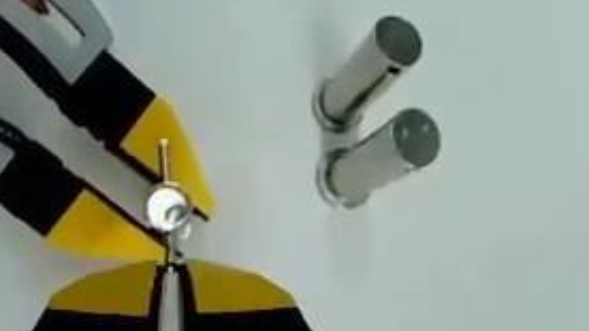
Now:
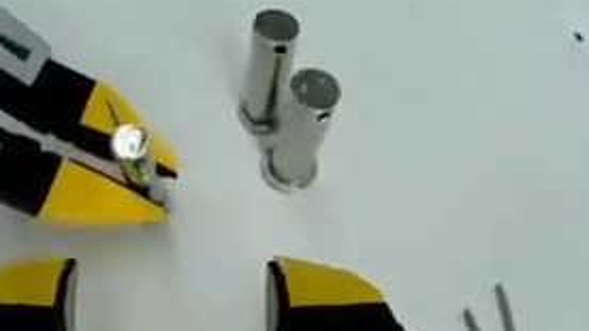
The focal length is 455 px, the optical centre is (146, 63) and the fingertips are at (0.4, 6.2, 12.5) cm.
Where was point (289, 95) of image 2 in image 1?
[386, 128]
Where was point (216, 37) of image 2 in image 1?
[313, 2]
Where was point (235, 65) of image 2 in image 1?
[329, 53]
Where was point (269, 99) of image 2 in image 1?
[354, 101]
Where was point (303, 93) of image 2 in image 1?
[402, 138]
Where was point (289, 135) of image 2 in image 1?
[362, 156]
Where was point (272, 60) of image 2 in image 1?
[377, 72]
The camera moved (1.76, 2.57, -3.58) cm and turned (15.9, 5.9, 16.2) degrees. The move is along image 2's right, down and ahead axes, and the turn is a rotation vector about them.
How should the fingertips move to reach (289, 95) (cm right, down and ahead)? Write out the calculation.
In image 1: (386, 128)
Lens distortion: large, but it mostly cancels out here
With the camera's turn undone = (386, 128) rotated by (-15.9, -5.9, -16.2) degrees = (368, 190)
Shift in y = 190 - 95 = 95 px
Pixels from centre = 190 - 63 = 127 px
Depth = (focal length * move down - pixels from centre * move ahead) / shift = (455 * 2.57 - 127 * (-3.58)) / 95 = (1169.35 - (-454.66)) / 95 = 1624.01 / 95 = 17.1 cm
Right of the camera: about 5.6 cm
Down from the camera: about 1.2 cm
Offset = (right, down, depth) - fingertips = (5.6, 1.2, 17.1) - (0.4, 6.2, 12.5) = (5.2, -5.0, 4.6) cm
Between the fingers? no
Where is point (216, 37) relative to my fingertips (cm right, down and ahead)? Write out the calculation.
In image 1: (313, 2)
Lens distortion: too large to triangulate
Depth by eye: about 26.7 cm
Right of the camera = (x - centre x) * depth / focal length = (216 - 146) * 26.7 / 455 = 4.1 cm
Down from the camera = (y - centre y) * depth / focal length = (37 - 63) * 26.7 / 455 = -1.5 cm
Offset = (right, down, depth) - fingertips = (4.1, -1.5, 26.7) - (0.4, 6.2, 12.5) = (3.7, -7.7, 14.2) cm
Between the fingers? no
